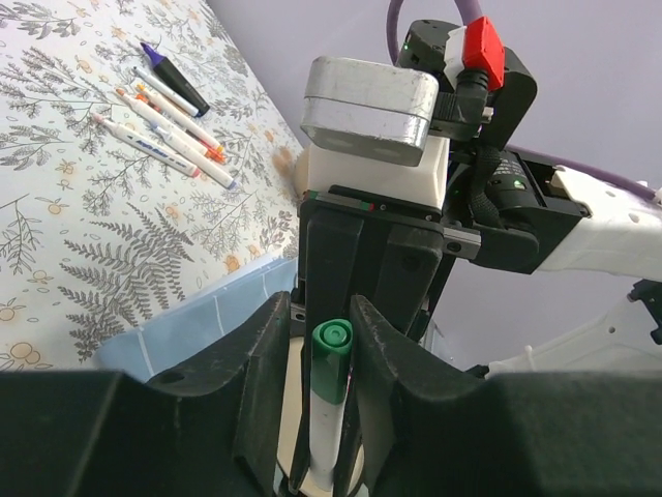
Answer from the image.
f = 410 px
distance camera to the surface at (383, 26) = 64.5 centimetres
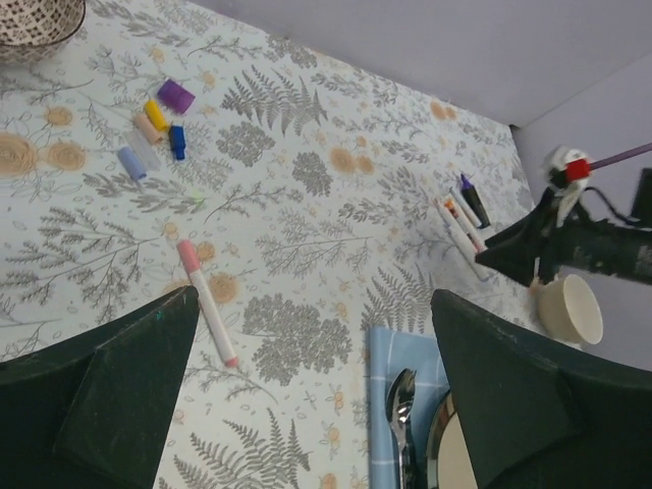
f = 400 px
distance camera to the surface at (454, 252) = 60.8 centimetres
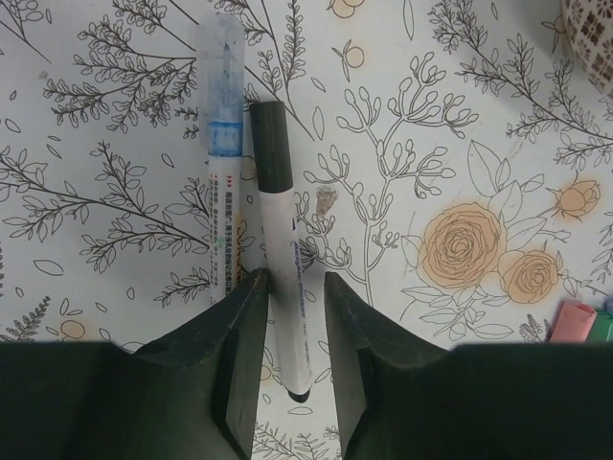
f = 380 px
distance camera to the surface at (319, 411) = 17.6 centimetres
